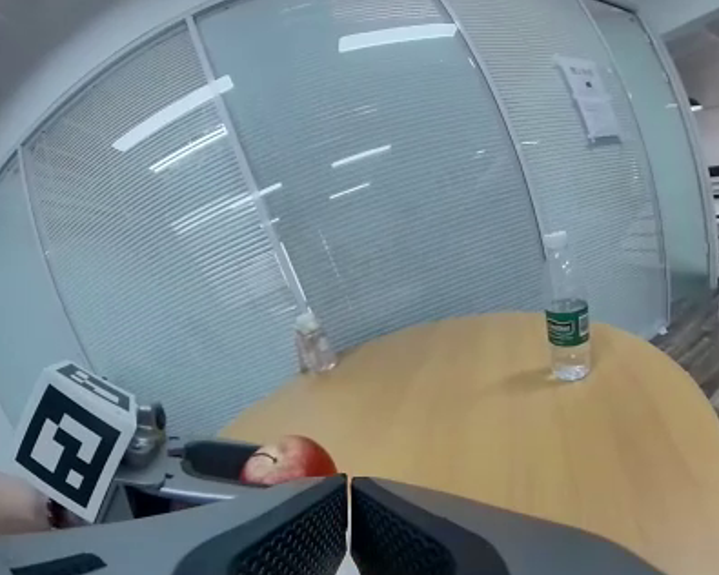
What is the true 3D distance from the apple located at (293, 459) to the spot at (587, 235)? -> About 1.541 meters.
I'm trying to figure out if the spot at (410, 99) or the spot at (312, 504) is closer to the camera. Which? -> It's the spot at (312, 504).
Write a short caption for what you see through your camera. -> Gripper facing a round wooden table by glass partitions
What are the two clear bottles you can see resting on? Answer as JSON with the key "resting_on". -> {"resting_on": "the wooden table"}
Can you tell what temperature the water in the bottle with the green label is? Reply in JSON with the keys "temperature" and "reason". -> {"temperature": null, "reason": "I can't tell how warm or cold the water is from a photo."}
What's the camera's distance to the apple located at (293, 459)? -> It's 0.173 meters away.
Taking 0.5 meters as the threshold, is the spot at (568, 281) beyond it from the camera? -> no
